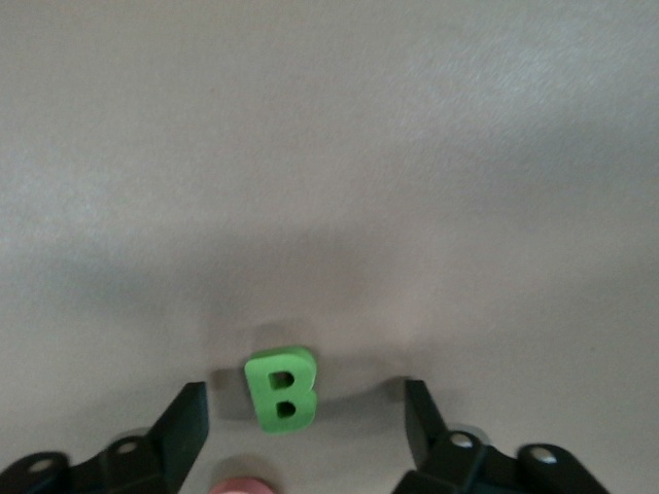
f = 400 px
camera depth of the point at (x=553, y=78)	5.3 inches.
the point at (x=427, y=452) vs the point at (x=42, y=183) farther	The point at (x=42, y=183).
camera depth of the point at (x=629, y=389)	6.0 inches.
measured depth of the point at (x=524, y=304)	5.9 inches.
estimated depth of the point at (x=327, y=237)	5.8 inches.
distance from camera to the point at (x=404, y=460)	6.3 inches.
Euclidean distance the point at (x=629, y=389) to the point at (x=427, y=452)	3.7 inches.
